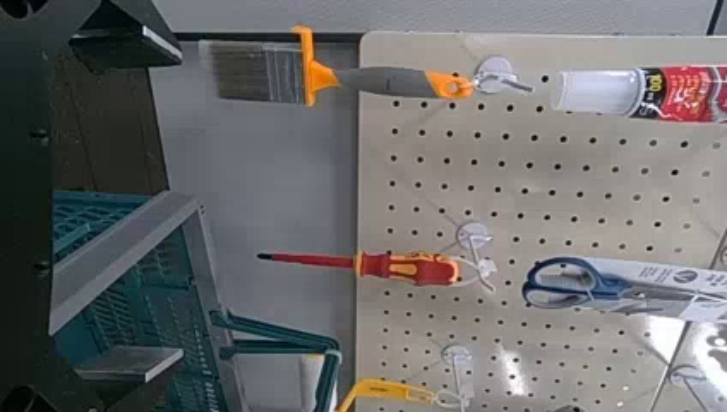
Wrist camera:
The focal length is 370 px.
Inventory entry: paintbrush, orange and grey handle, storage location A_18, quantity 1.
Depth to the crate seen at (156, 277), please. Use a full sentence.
The scene depth at the crate seen at (156, 277) is 34.0 cm.
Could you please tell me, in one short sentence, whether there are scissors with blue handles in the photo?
Yes, there are scissors with blue handles.
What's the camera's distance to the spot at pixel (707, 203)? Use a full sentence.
From the viewpoint of this photo, the spot at pixel (707, 203) is 38.7 cm away.
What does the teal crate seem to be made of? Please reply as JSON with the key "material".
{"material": "plastic"}
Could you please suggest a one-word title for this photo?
Tools
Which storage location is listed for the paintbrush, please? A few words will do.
Storage location A_18
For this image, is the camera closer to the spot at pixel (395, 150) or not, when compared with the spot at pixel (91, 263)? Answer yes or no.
no
